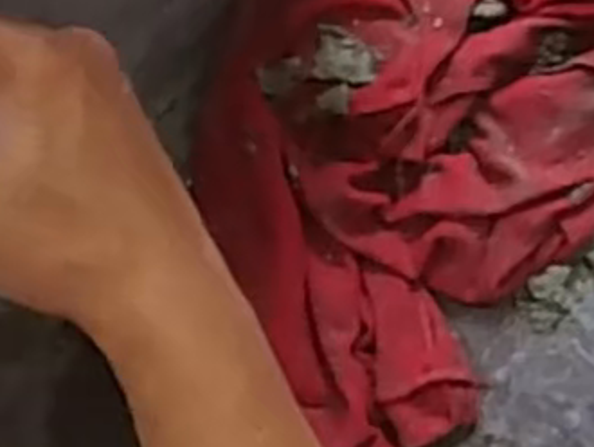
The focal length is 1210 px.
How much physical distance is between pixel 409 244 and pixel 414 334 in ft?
0.18

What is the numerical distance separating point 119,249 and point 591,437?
0.45m

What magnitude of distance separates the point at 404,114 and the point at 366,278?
105 mm

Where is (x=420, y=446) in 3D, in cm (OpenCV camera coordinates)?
(7.4, 13.4, 72.6)

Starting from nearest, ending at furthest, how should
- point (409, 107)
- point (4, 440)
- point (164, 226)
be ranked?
point (164, 226)
point (409, 107)
point (4, 440)

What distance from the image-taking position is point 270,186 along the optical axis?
2.477 feet

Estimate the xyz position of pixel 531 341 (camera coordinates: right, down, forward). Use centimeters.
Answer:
(14.7, 7.4, 74.9)

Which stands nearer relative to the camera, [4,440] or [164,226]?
[164,226]

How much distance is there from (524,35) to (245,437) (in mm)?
448

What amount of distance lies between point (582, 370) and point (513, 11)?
0.740 feet

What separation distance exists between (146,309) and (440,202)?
0.40 meters

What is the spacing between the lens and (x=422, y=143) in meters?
0.74

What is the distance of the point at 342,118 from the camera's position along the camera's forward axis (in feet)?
2.40

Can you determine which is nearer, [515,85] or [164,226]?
[164,226]

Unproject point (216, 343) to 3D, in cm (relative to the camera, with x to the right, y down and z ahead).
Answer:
(-2.4, 3.6, 36.4)

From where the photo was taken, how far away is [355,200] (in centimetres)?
73.3

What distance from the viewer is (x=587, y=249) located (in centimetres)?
74.4

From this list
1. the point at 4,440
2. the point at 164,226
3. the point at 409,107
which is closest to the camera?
the point at 164,226

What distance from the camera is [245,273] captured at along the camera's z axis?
0.77 metres

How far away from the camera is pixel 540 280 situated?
0.75m

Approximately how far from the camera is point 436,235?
2.419 feet

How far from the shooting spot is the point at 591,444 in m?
0.73
